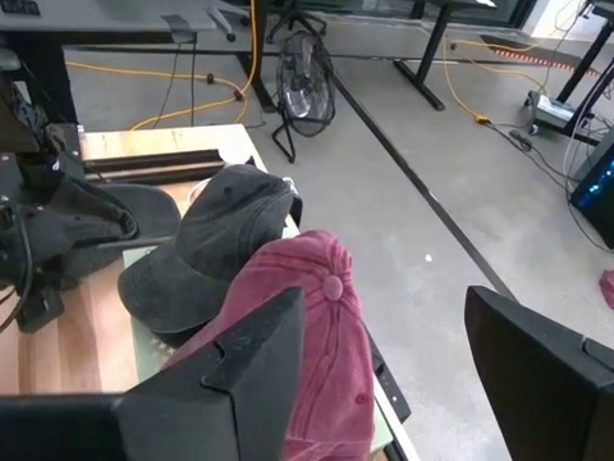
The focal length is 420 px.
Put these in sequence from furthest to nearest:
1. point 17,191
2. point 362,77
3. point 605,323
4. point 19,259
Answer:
1. point 362,77
2. point 605,323
3. point 17,191
4. point 19,259

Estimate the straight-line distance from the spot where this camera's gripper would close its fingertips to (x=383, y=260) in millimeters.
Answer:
1926

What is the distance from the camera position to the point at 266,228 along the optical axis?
40.5 centimetres

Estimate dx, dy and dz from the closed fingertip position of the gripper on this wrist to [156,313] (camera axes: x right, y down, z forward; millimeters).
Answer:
(-176, 66, 339)

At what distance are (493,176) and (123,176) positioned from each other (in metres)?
2.470

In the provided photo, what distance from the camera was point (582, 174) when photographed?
2704 millimetres

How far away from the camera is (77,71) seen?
2.638m

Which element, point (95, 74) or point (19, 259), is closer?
point (19, 259)

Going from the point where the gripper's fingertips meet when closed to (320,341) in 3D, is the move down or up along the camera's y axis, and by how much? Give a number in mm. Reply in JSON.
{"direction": "down", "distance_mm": 59}

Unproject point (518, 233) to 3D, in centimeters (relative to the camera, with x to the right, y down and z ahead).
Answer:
(125.1, 1.9, 232.4)

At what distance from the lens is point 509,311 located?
0.083 m

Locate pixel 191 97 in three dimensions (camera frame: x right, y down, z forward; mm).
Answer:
(-708, -823, 2666)

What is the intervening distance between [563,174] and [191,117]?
8.494 feet

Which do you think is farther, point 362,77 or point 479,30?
point 479,30

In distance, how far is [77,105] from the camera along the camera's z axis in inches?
95.23

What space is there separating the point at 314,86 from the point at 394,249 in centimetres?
105.2

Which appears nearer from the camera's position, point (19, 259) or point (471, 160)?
point (19, 259)

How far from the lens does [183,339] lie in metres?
0.448

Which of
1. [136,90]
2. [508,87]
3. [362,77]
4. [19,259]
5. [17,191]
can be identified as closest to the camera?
[19,259]

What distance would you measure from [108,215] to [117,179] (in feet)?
0.360

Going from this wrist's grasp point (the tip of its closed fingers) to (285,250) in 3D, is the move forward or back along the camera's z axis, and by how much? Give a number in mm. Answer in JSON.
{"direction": "forward", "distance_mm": 206}

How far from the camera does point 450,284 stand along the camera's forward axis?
195.8cm

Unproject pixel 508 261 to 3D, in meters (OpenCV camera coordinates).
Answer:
(1.094, 0.170, 2.141)

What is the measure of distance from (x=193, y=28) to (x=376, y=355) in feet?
3.078

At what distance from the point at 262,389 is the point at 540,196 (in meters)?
3.011

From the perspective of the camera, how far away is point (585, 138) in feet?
10.003

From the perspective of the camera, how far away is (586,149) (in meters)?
3.084
